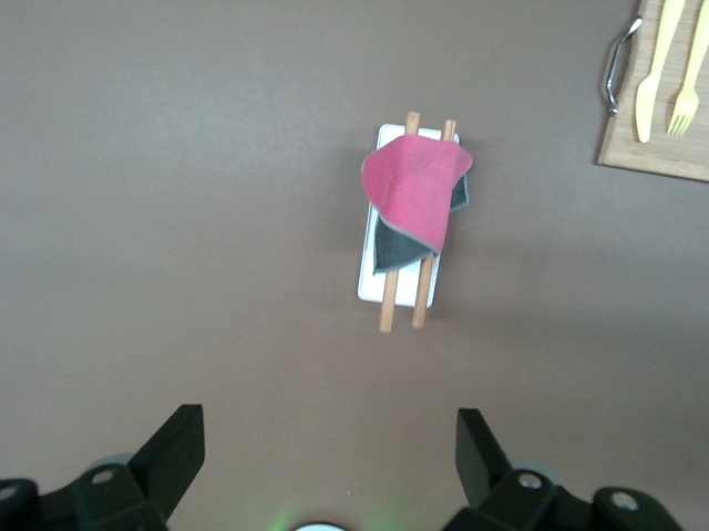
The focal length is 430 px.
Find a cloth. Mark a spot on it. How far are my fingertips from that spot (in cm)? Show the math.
Where the fingertips would meet: pixel (331, 432), depth ≈ 16.4 cm
Cloth: pixel (414, 185), depth ≈ 45.5 cm
Ahead = object depth − fingertip depth = 45.5 − 16.4 = 29.1 cm
Right of the fingertips ≈ 7.1 cm
Down from the fingertips ≈ -15.2 cm
Total distance = √(ahead² + right² + down²) = √(29.1² + 7.1² + (-15.2)²) = 33.6 cm
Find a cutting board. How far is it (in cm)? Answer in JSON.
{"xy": [668, 155], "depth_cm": 54.8}
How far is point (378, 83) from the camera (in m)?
0.561
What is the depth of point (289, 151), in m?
0.583
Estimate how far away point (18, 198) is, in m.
0.611
